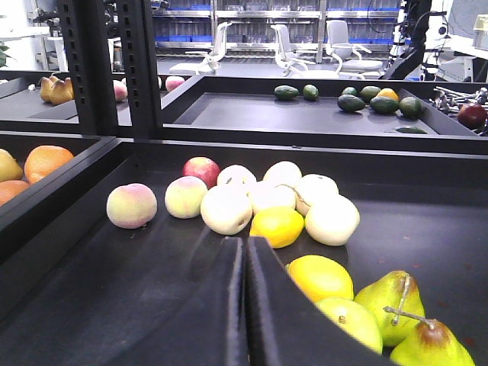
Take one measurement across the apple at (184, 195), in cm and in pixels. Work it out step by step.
Actual size ≈ 7.8 cm
Opposite edges: (177, 217), (191, 176)
Size in pixels = √((191 - 177)² + (217 - 176)²) = 43 px
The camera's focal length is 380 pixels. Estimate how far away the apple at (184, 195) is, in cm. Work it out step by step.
Depth = focal length · actual size / size in pixels = 380 · 7.8 / 43 = 68.9 cm
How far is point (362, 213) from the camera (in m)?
0.70
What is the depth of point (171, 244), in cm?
61.1
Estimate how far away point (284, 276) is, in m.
0.09
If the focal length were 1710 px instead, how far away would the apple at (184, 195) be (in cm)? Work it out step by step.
Depth = focal length · actual size / size in pixels = 1710 · 7.8 / 43 = 310.2 cm
